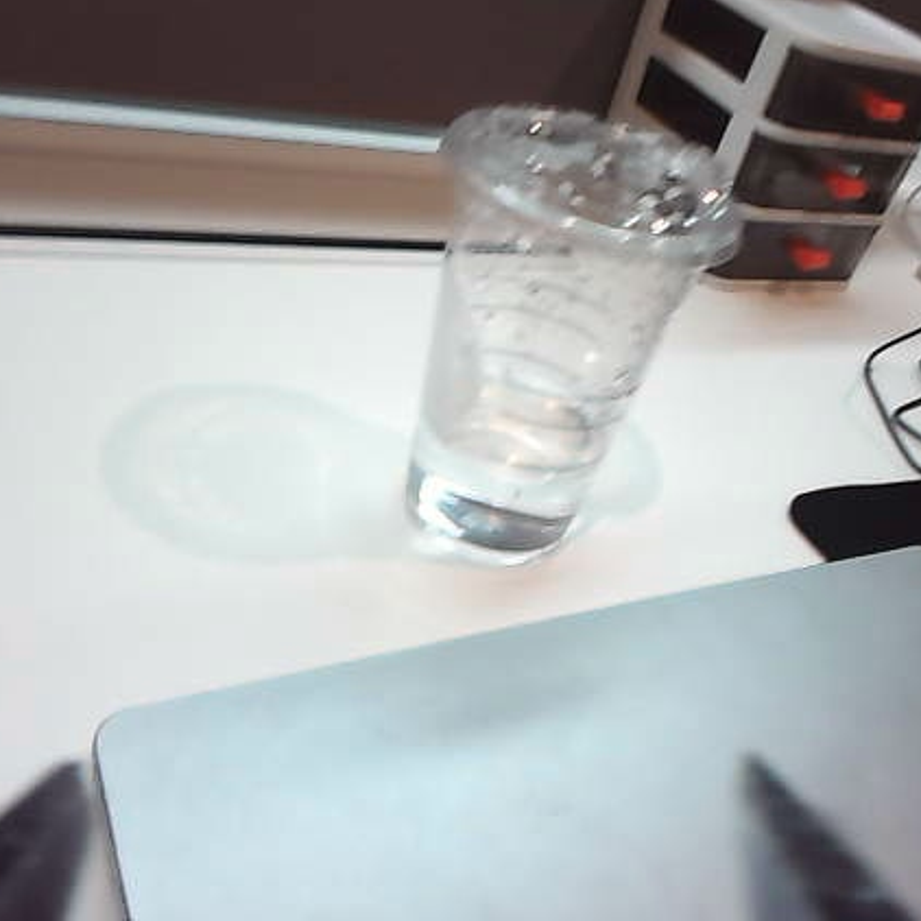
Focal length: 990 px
sideways offset the cup near (588, 228) vs gripper
3.0 centimetres to the right
What's the camera depth reading for the cup near (588, 228)?
About 27.3 centimetres
